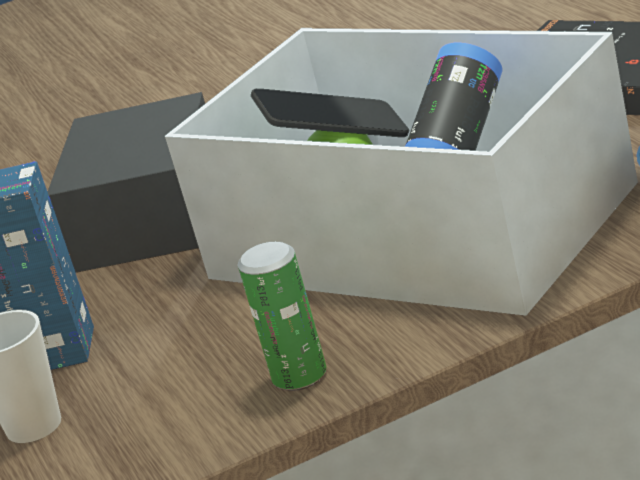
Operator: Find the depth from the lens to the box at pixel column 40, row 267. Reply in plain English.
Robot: Roughly 1.73 m from the viewpoint.
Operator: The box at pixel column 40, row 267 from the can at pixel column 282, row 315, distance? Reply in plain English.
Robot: About 0.28 m apart.
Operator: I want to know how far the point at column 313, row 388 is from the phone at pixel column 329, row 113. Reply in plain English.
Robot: About 0.32 m, straight-line.
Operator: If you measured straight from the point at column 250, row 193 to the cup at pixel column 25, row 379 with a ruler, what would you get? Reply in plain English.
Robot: Around 0.30 m, point to point.
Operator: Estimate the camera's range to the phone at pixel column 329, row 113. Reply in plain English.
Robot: I'd estimate 1.82 m.
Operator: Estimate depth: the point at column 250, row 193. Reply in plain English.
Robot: It's about 1.78 m away.
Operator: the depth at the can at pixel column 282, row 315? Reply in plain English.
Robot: 1.60 m or so.
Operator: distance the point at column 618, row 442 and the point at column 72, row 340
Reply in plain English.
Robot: Roughly 1.29 m.
